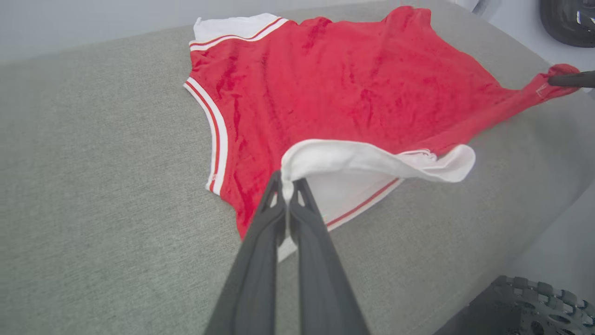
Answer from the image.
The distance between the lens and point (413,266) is 8.0 inches.
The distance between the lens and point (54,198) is 7.5 inches.
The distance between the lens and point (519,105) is 11.2 inches.
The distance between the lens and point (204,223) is 7.7 inches.
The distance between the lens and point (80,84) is 10.7 inches.
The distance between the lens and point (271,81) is 11.2 inches.
